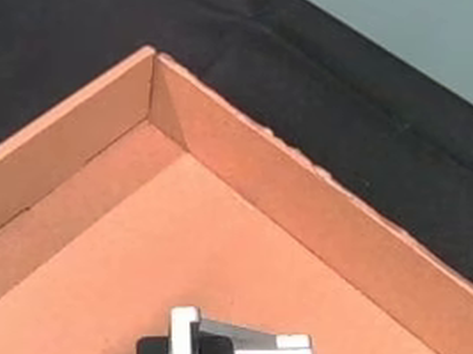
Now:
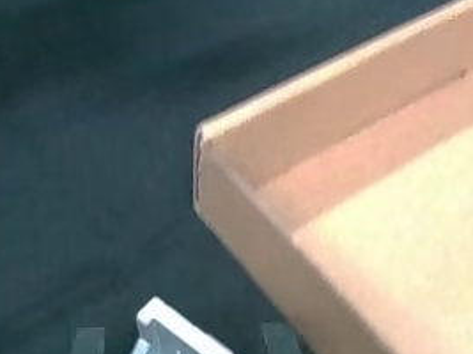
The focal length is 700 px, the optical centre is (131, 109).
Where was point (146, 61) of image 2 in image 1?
out of view
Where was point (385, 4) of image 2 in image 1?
out of view
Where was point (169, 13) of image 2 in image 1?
out of view
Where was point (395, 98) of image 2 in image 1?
out of view
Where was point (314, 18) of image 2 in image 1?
out of view
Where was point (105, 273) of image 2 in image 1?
out of view
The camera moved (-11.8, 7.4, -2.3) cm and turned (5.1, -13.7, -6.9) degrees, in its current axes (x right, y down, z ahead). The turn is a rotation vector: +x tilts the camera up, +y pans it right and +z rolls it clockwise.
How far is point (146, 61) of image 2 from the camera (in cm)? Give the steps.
Same point in image 1: out of view, so can't triangulate
Depth ~ 29.8 cm
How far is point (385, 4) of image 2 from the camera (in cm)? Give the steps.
Same point in image 1: out of view, so can't triangulate
Depth ~ 32.2 cm
